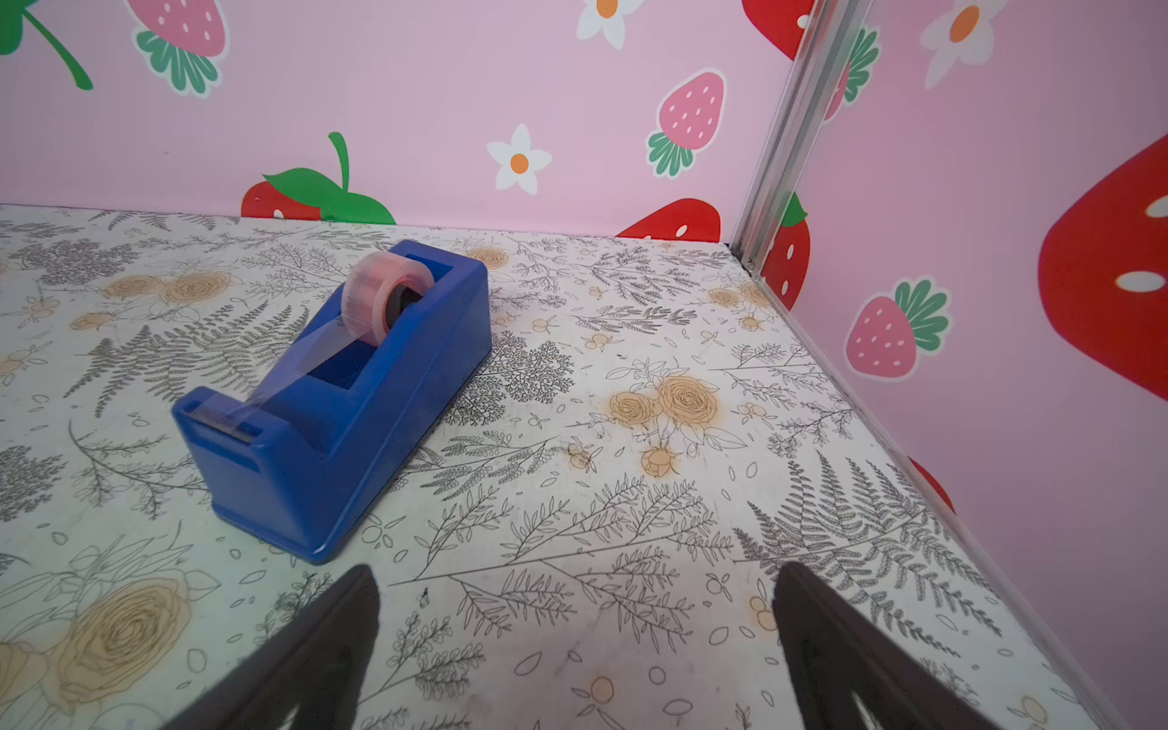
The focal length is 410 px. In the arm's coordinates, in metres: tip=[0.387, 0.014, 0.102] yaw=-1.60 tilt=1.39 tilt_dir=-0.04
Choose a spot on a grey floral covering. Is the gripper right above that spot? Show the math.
Grey floral covering: at (651, 454)
Where the gripper would land: (551, 720)
Offset right in the picture ≈ 0.053 m
Offset up in the picture ≈ 0.120 m
Picture right, in the arm's axes = (cos(yaw), sin(yaw)) = (cos(-1.60), sin(-1.60)) = (-0.029, -1.000)
Picture up, in the arm's axes = (-sin(yaw), cos(yaw)) = (1.000, -0.029)
Move = offset right * picture right + offset up * picture up = 0.053 * (-0.029, -1.000) + 0.120 * (1.000, -0.029) = (0.118, -0.056) m
Goal = tip + move = (0.387, 0.014) + (0.118, -0.056) = (0.505, -0.042) m
Distance to move = sqrt(0.118^2 + (-0.056)^2) = 0.131 m
Lined up (within 0.02 m)? 0.131 >= 0.02, so no
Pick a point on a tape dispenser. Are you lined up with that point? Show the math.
Tape dispenser: at (297, 454)
Where the gripper would land: (551, 720)
Offset right in the picture ≈ -0.105 m
Offset up in the picture ≈ 0.056 m
Picture right, in the arm's axes = (cos(yaw), sin(yaw)) = (cos(-1.60), sin(-1.60)) = (-0.029, -1.000)
Picture up, in the arm's axes = (-sin(yaw), cos(yaw)) = (1.000, -0.029)
Move = offset right * picture right + offset up * picture up = -0.105 * (-0.029, -1.000) + 0.056 * (1.000, -0.029) = (0.059, 0.103) m
Goal = tip + move = (0.387, 0.014) + (0.059, 0.103) = (0.446, 0.117) m
Distance to move = sqrt(0.059^2 + 0.103^2) = 0.119 m
Lined up (within 0.02 m)? 0.119 >= 0.02, so no
